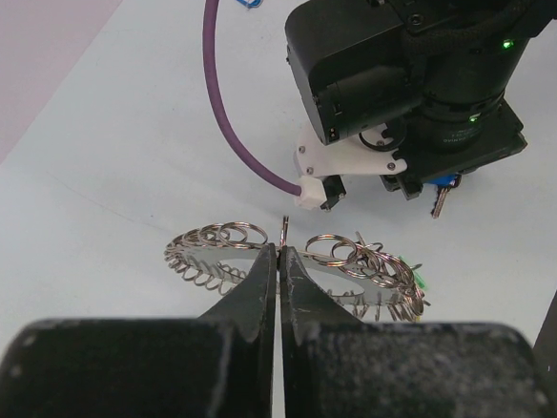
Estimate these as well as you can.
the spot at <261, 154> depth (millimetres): 435
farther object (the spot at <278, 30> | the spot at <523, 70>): spot at <278, 30>
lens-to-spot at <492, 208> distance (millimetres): 339
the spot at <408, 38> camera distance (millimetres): 158
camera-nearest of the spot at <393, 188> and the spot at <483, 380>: spot at <483, 380>
